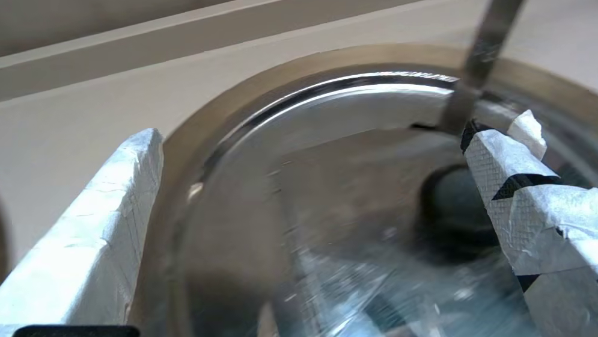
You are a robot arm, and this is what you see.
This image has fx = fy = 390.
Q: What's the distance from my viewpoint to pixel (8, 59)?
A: Approximately 0.279 m
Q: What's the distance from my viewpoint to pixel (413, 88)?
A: Approximately 0.251 m
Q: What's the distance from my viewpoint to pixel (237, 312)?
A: Approximately 0.176 m
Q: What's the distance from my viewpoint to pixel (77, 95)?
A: Approximately 0.282 m
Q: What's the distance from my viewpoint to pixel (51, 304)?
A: Approximately 0.064 m
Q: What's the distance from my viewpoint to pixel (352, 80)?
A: Approximately 0.259 m
